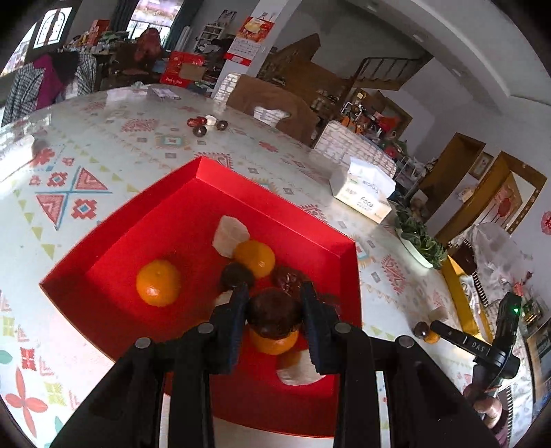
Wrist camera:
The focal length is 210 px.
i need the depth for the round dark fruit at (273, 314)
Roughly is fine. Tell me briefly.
The round dark fruit at (273, 314) lies at roughly 10 cm from the camera.

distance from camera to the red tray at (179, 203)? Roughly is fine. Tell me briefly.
From the viewpoint of this photo, the red tray at (179, 203) is 22 cm away.

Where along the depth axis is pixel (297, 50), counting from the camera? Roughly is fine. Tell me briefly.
In camera coordinates, pixel (297, 50) has a depth of 292 cm.

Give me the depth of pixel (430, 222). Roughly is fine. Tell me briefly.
Pixel (430, 222) lies at roughly 267 cm from the camera.

